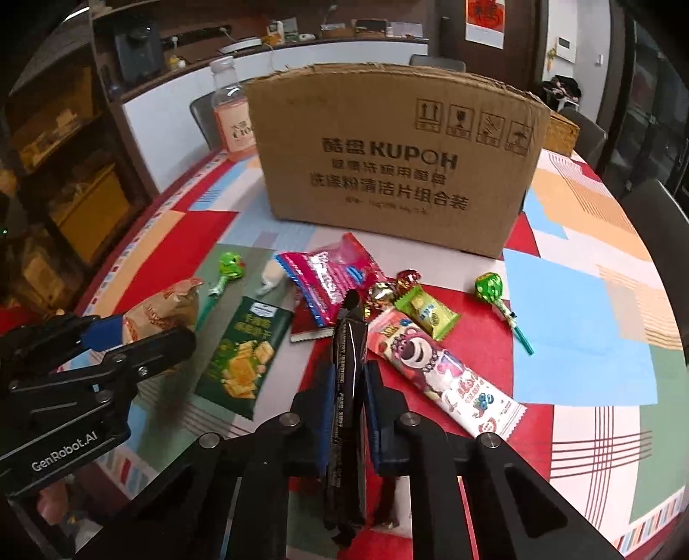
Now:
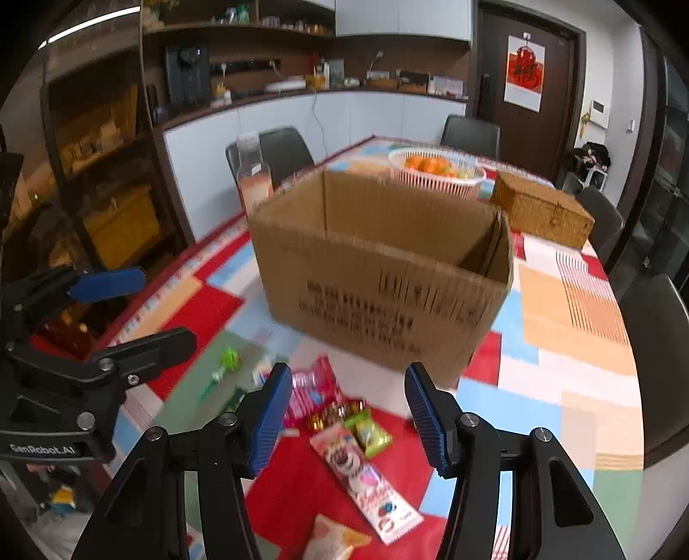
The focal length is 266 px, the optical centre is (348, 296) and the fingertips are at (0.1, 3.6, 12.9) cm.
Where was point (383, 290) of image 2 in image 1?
[421, 124]
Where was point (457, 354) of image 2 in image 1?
[508, 199]
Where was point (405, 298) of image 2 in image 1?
[447, 129]
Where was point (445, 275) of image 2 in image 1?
[489, 91]
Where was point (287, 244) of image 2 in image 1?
[298, 94]
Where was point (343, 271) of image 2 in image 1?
[371, 110]
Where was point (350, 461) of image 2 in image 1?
[418, 351]
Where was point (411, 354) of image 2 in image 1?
[456, 206]
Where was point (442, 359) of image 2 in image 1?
[490, 209]
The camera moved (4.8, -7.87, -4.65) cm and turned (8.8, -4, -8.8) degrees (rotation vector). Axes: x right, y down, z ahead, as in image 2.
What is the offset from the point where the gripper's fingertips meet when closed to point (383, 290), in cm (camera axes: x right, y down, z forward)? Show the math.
In image 1: (421, 124)
Lens distortion: too large to triangulate
Estimated depth ≈ 20.3 cm
Right of the camera = (x − centre x) × depth / focal length = (383 − 348) × 20.3 / 266 = 2.7 cm
Down from the camera = (y − centre y) × depth / focal length = (290 − 296) × 20.3 / 266 = -0.5 cm
Offset = (right, down, depth) − fingertips = (2.7, -0.5, 20.3) − (0.1, 3.6, 12.9) = (2.6, -4.1, 7.4) cm
Between the fingers? no
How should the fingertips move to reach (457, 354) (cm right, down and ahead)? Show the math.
In image 1: (508, 199)
Lens distortion: too large to triangulate
Estimated depth ≈ 21.2 cm
Right of the camera ≈ 9.4 cm
Down from the camera ≈ 5.0 cm
Offset = (right, down, depth) − fingertips = (9.4, 5.0, 21.2) − (0.1, 3.6, 12.9) = (9.3, 1.4, 8.3) cm
Between the fingers? no
